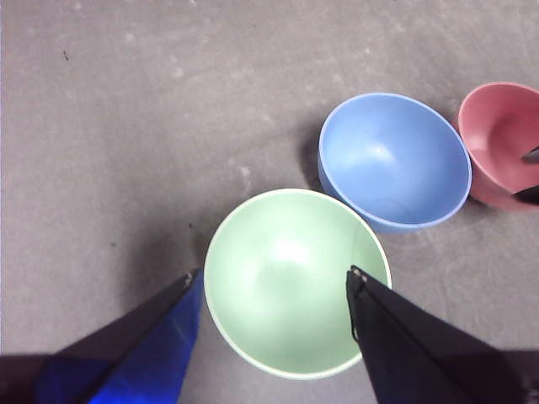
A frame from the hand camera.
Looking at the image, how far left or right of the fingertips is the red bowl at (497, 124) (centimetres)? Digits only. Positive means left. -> -26.2
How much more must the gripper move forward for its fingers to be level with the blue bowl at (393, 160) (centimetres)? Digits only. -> 30.6
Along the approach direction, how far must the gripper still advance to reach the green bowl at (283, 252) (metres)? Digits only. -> 0.219
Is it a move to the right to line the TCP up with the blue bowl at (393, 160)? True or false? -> true
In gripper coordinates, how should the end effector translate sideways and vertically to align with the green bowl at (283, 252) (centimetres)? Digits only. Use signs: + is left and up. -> -0.7, -10.5
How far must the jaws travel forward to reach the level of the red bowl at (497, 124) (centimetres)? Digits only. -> 34.5
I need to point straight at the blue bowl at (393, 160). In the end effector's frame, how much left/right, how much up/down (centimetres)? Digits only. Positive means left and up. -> -13.3, -3.5
